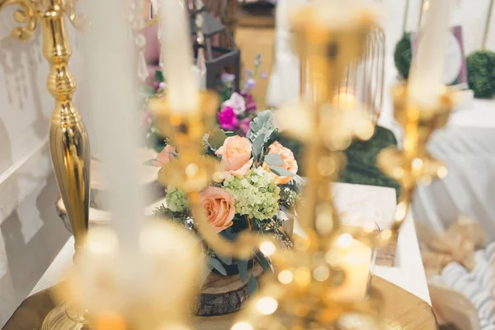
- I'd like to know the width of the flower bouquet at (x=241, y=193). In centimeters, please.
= 25
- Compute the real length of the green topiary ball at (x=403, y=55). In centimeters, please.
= 14
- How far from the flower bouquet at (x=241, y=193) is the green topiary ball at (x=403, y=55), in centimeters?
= 144
